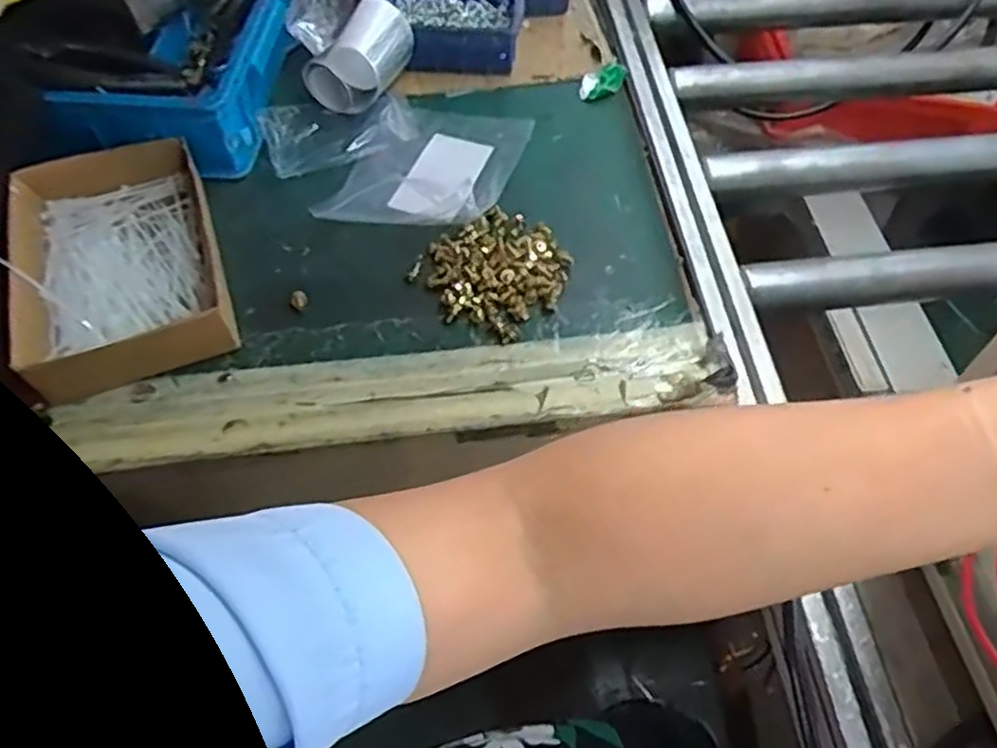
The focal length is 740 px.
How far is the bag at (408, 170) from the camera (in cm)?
66.7
